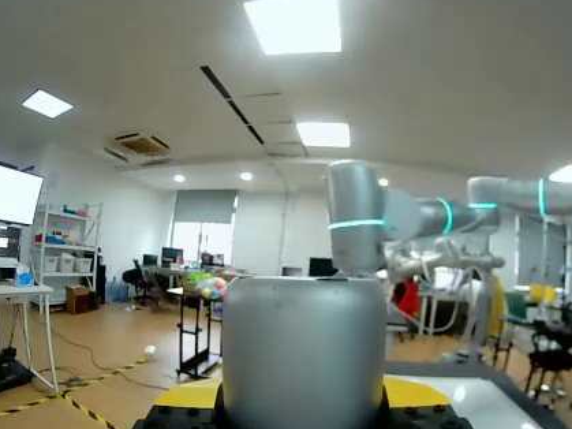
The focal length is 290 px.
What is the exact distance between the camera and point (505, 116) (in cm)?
219.0

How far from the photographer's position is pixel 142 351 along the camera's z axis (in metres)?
2.46

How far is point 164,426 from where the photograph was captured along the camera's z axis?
2.35 inches

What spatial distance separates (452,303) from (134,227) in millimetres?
6038

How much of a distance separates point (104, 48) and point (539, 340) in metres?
4.46

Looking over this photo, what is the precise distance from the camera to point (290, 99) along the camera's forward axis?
108.80 inches

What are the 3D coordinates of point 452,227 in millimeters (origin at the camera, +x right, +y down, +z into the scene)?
(406, 21, 626)

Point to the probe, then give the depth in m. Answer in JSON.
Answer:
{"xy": [302, 342], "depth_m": 0.067}

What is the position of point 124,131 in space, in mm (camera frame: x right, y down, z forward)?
(-2192, -1193, 3411)

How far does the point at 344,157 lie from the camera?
160.17 inches

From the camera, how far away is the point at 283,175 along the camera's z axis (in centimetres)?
484.1

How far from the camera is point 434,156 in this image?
3.48 m

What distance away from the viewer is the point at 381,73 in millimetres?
2163

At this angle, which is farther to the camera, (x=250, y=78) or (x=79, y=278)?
(x=79, y=278)

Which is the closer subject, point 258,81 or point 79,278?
point 258,81

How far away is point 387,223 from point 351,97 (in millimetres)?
2449

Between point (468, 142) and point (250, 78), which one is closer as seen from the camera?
point (250, 78)

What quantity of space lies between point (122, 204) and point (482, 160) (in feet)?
19.78
